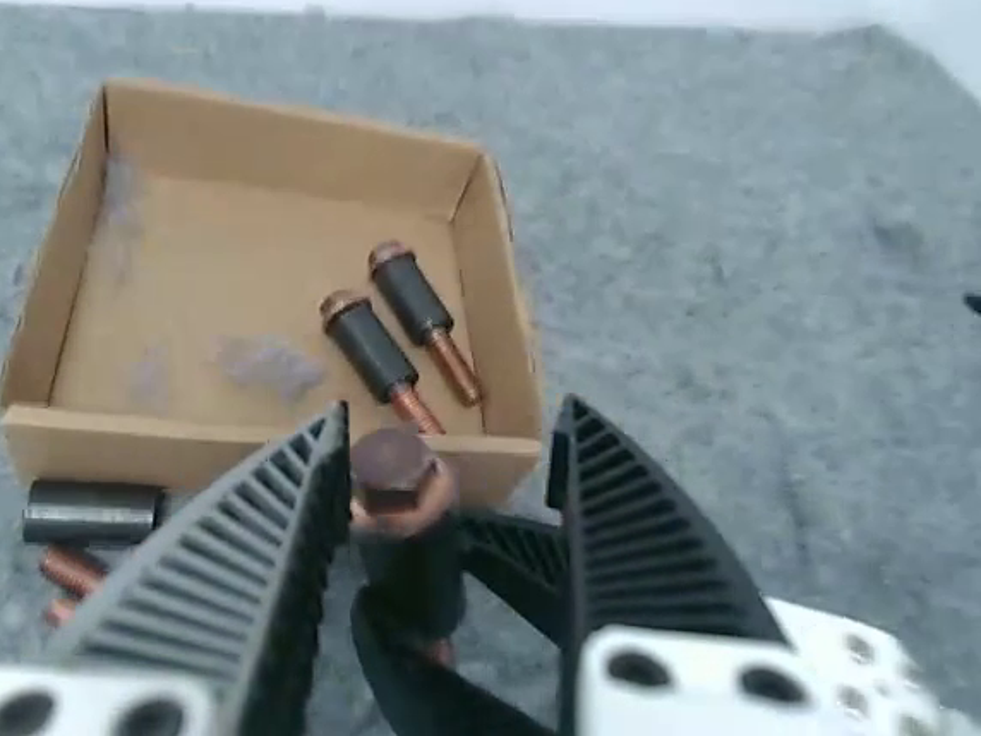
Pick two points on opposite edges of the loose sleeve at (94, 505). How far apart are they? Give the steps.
Real size ~ 1.8 cm
Opposite edges: (93, 546), (95, 482)
Size in the image = sqrt((95 - 93)**2 + (546 - 482)**2) = 64 px
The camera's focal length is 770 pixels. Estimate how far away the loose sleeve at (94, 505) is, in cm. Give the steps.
Depth = focal length * real size / size in the image = 770 * 1.8 / 64 = 21.7 cm
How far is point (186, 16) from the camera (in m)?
0.415
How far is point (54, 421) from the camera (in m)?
0.214
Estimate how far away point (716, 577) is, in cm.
8.9
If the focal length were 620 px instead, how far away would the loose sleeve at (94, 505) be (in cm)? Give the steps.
Depth = focal length * real size / size in the image = 620 * 1.8 / 64 = 17.4 cm
